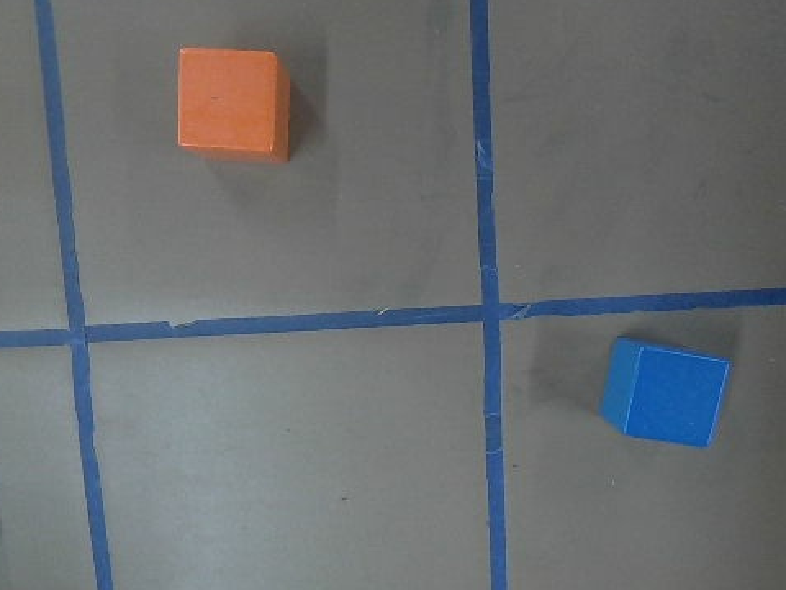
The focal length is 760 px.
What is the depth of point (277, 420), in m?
0.456
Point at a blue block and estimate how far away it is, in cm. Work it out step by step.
Pixel: (665, 390)
Opposite edges: (608, 382), (720, 405)
Apparent span = √((720 − 608)² + (405 − 382)²) = 114 px
True span ≈ 6.1 cm
Distance = focal length × true span / apparent span = 760 × 6.1 / 114 = 40.7 cm
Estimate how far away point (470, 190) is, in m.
0.434
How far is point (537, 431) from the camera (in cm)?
45.6
